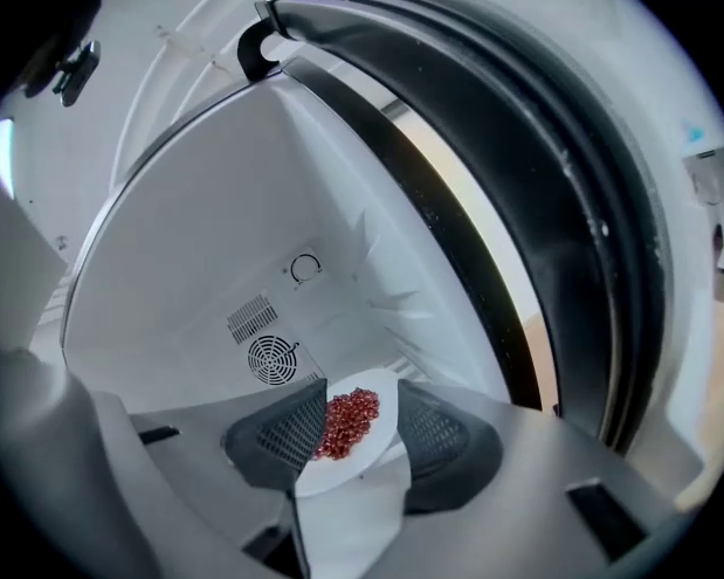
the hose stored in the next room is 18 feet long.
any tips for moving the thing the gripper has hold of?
keep it level and go slowly
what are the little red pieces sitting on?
they're on a white plate or shallow dish between the gripper fingers.
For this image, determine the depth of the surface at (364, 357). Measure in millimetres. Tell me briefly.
257 mm or so.
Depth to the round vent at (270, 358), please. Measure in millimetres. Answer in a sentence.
The camera is 240 mm from the round vent at (270, 358).
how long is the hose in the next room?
it's 18 feet long.
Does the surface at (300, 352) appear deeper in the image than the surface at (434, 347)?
yes
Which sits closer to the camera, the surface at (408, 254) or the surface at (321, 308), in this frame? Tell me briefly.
The surface at (408, 254), I think.
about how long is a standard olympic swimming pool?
50 meters
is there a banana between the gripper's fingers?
no, there's no banana there.
